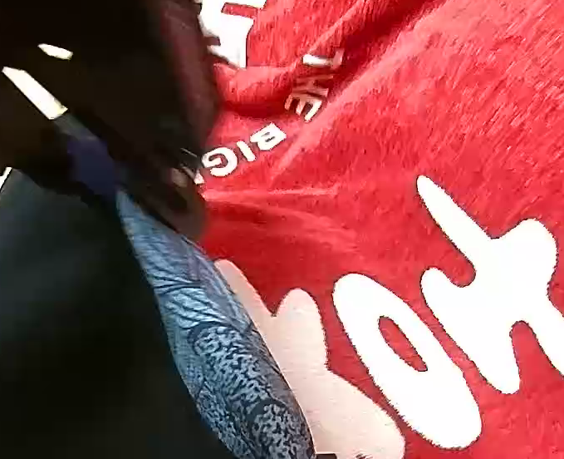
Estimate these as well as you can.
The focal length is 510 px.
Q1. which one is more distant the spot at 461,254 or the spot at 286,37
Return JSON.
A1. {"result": "spot at 286,37"}

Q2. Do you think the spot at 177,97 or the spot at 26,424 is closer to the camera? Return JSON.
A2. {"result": "spot at 177,97"}

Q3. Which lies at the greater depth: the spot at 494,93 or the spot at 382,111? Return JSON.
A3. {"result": "spot at 382,111"}

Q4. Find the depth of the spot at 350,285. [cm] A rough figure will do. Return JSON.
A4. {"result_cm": 33}

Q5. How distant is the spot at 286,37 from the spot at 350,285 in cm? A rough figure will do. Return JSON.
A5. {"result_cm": 27}

